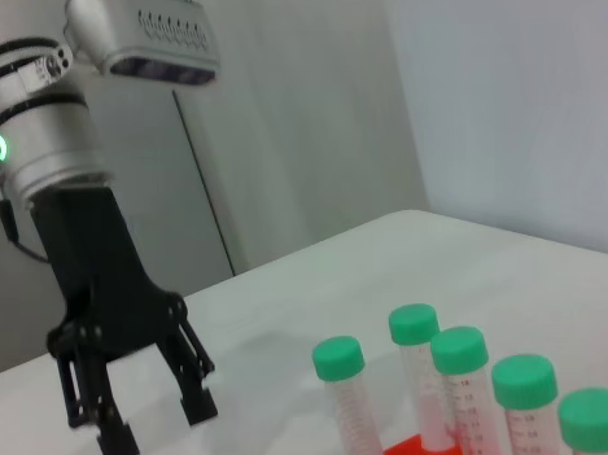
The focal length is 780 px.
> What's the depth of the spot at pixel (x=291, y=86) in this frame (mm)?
Around 1348 mm
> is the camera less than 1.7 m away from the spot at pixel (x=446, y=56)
Yes
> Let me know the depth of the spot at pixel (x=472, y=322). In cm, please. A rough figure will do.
Around 61 cm
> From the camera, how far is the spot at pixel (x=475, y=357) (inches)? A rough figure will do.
Around 11 in
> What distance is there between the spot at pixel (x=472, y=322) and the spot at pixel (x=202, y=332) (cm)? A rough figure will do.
Around 25 cm
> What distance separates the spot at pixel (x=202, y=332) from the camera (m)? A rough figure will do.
Around 0.72 m
